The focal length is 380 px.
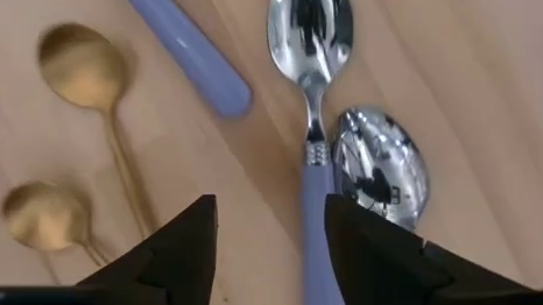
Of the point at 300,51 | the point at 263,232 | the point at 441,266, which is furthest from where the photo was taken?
the point at 263,232

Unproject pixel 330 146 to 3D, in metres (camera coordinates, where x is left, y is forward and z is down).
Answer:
(-0.024, 0.159, -0.003)

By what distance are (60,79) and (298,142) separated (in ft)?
0.359

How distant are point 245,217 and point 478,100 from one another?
0.108 meters

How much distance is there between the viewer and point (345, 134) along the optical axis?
0.156 meters

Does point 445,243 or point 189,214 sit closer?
point 189,214

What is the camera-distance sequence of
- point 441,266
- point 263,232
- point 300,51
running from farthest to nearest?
1. point 263,232
2. point 300,51
3. point 441,266

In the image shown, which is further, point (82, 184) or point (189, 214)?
point (82, 184)

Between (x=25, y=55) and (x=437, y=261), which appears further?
(x=25, y=55)

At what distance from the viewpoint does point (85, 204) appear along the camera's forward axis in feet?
0.591

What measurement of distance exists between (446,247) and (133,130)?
5.81 inches

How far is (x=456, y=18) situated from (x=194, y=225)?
0.436ft

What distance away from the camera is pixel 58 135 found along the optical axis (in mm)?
177

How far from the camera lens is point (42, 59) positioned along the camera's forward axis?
15.5 centimetres

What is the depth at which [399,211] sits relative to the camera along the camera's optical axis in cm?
15.5

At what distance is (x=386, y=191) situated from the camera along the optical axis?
15.5 cm

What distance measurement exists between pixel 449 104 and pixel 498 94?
0.059ft

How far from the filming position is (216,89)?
0.162m

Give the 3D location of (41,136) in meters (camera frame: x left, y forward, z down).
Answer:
(0.115, 0.178, -0.008)

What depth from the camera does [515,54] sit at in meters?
0.151

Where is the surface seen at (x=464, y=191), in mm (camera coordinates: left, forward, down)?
(-79, 161, 16)

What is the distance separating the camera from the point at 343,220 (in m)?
0.094

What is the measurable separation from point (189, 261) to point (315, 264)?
109 mm
